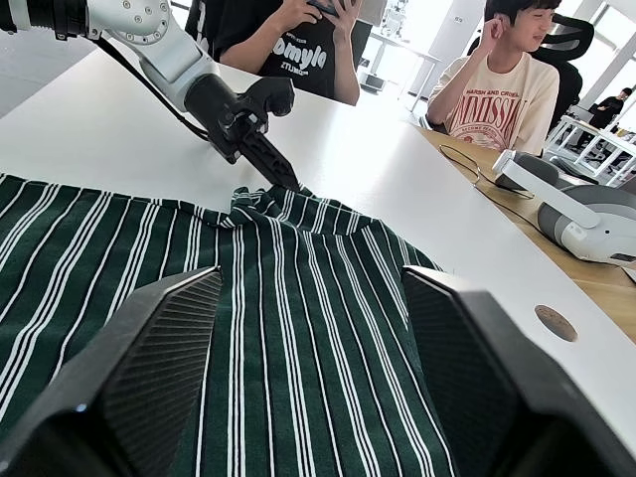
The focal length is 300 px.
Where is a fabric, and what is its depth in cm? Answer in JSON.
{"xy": [504, 111], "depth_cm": 100.4}
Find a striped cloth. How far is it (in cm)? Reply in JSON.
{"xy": [314, 392], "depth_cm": 18.5}
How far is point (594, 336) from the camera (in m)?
0.338
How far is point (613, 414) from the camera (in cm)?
25.3
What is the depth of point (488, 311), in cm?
6.5
